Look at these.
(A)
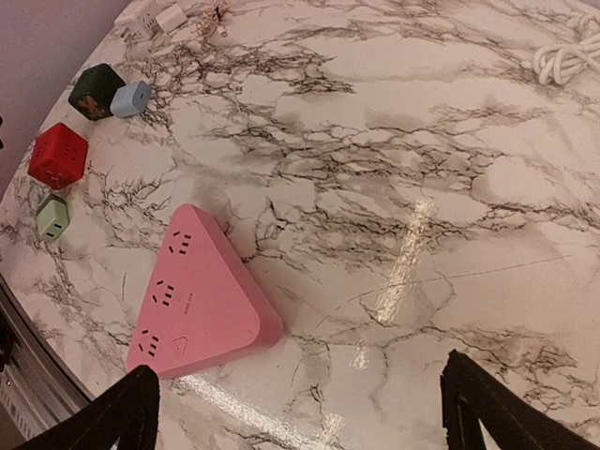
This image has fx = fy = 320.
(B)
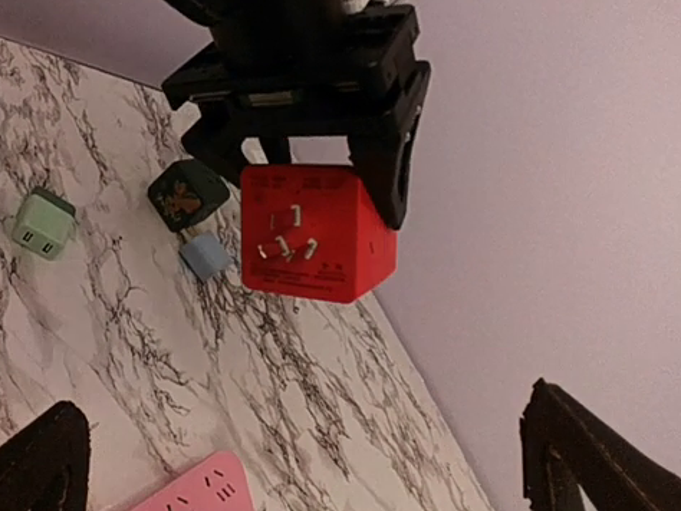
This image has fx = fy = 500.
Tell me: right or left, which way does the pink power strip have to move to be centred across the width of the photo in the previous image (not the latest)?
right
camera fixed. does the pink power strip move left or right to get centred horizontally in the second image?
right
